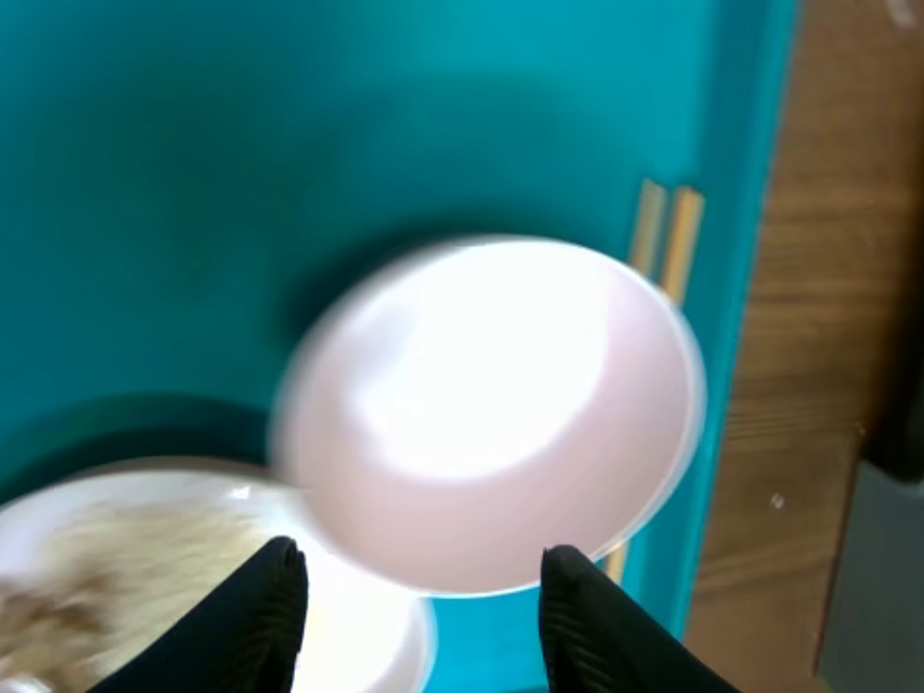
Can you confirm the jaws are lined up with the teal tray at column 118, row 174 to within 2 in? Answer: Nope.
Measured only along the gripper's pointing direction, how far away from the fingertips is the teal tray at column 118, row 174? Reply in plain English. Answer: In the gripper's forward direction, the gap from the tips to the teal tray at column 118, row 174 measures 10.8 cm.
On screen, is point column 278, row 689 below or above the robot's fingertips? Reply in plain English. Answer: In the camera image, point column 278, row 689 is below the robot's fingertips.
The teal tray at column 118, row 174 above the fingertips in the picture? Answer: Yep.
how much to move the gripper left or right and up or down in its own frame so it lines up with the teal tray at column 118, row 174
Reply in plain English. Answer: In the end effector's frame, pointing the fingers straight at the teal tray at column 118, row 174 calls for a shift of 8.6 cm left and 3.9 cm up.
